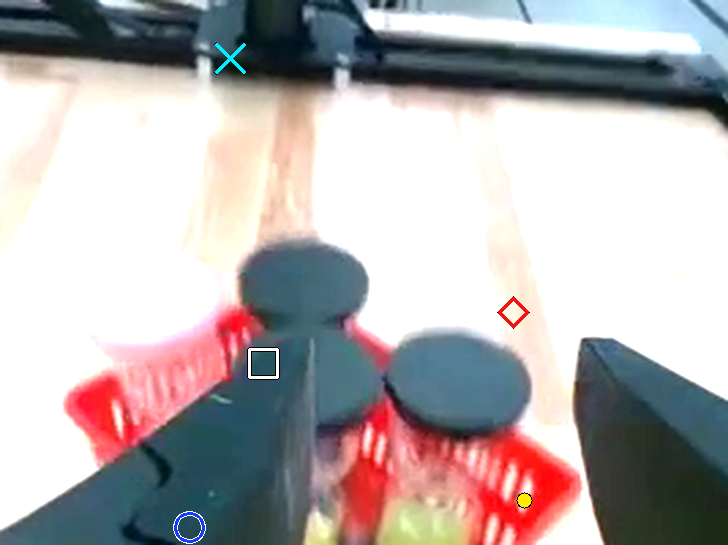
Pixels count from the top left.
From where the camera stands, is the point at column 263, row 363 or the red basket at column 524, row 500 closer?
point at column 263, row 363
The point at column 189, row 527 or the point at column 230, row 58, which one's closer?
point at column 189, row 527
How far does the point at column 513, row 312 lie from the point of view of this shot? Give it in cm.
48.1
